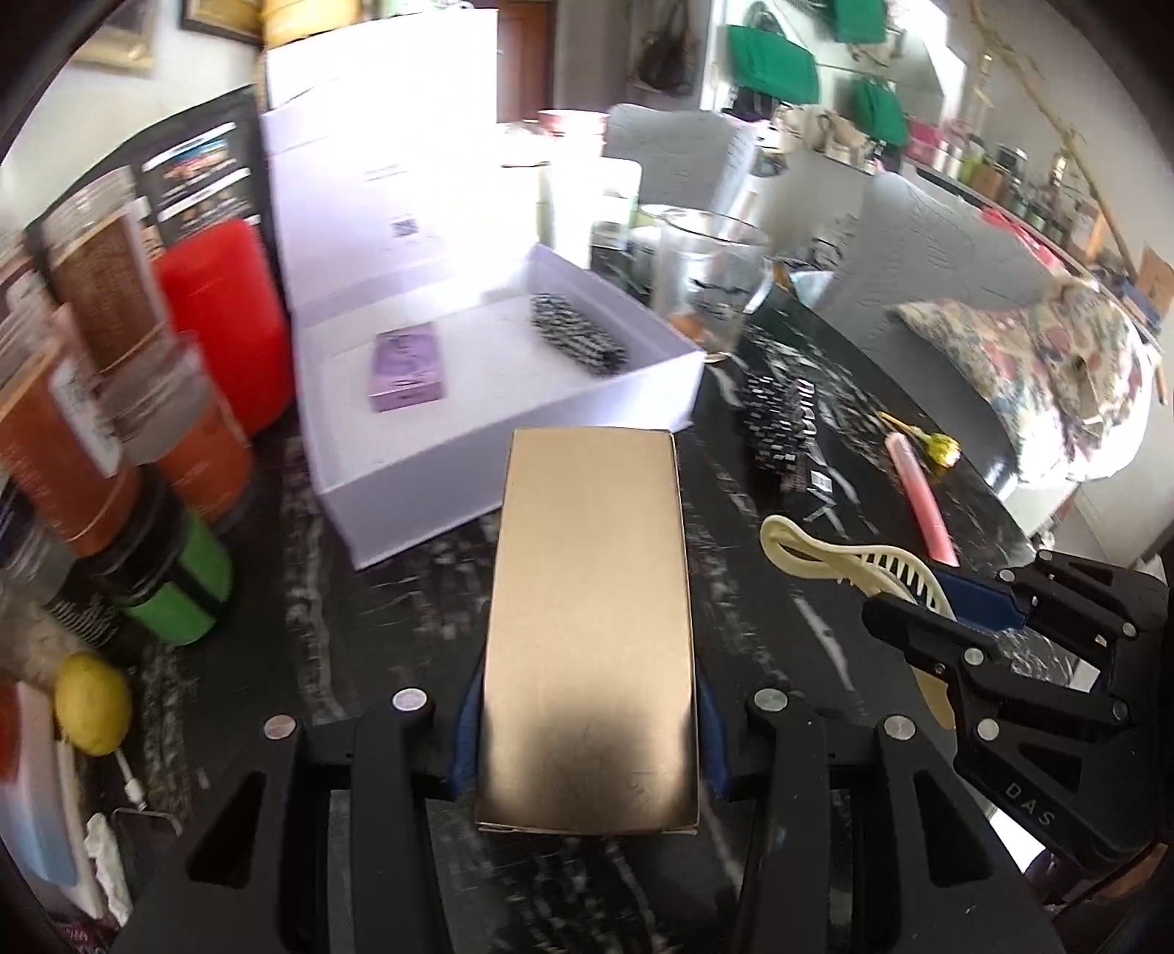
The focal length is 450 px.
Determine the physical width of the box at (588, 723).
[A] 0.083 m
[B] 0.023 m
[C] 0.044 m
[C]
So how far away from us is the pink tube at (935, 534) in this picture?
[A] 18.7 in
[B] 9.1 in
[B]
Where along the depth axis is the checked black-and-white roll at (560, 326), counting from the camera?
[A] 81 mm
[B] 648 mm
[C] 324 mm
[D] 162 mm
[C]
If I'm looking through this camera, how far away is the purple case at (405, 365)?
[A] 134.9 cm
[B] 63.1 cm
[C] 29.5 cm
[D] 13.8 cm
[C]
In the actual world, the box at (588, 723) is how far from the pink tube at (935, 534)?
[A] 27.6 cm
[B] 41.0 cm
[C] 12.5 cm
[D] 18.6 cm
[A]
